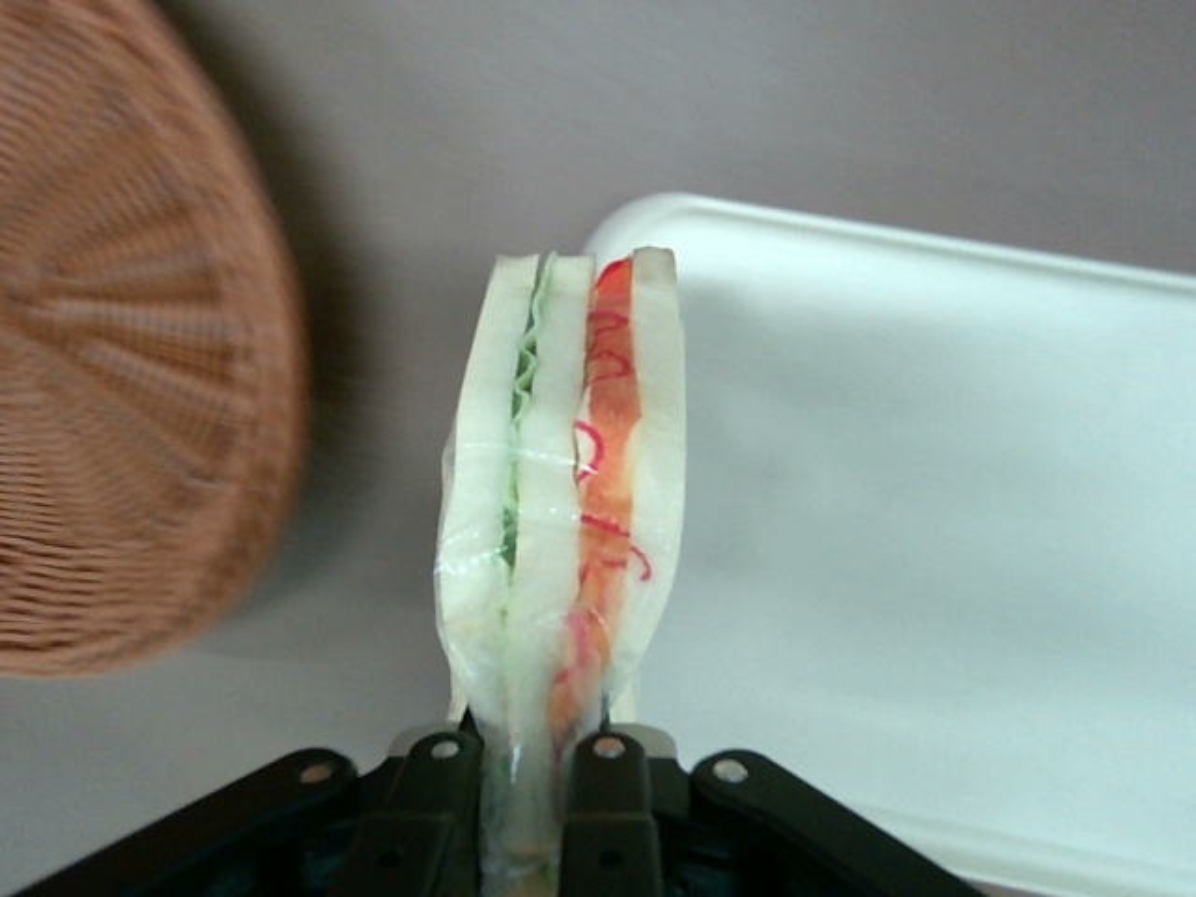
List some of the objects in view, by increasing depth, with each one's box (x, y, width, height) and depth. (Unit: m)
brown wicker basket: [0, 0, 305, 676], 0.280 m
white plastic tray: [591, 194, 605, 703], 0.285 m

